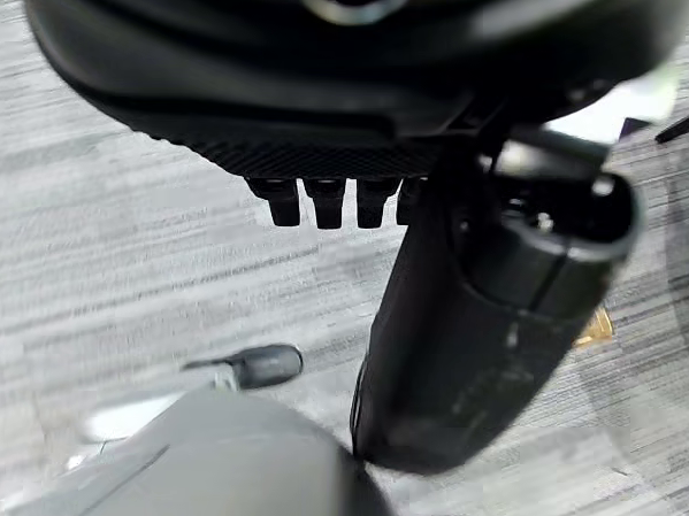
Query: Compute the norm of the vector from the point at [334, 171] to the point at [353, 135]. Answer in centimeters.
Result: 2.2
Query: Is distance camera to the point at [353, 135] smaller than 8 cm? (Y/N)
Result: Y
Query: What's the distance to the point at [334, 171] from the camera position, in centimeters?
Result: 8.6
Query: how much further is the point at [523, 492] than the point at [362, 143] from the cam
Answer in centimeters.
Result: 49.1
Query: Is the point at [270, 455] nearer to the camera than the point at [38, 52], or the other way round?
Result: point at [270, 455]
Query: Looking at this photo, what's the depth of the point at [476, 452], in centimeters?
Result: 6.6
